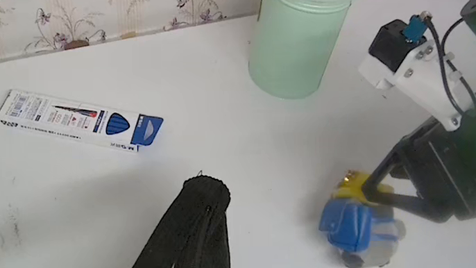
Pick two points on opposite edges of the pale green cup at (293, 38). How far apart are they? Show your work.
True size ≈ 9.9 cm
Opposite edges: (255, 28), (332, 49)
Size in the image = sqrt((332 - 255)^2 + (49 - 28)^2) = 80 px
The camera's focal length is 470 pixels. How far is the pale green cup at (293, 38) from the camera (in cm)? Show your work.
Depth = focal length * true size / size in the image = 470 * 9.9 / 80 = 58.2 cm
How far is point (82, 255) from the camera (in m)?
0.48
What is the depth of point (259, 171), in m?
0.56
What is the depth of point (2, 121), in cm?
58.0
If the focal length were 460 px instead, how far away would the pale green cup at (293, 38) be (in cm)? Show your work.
Depth = focal length * true size / size in the image = 460 * 9.9 / 80 = 56.9 cm
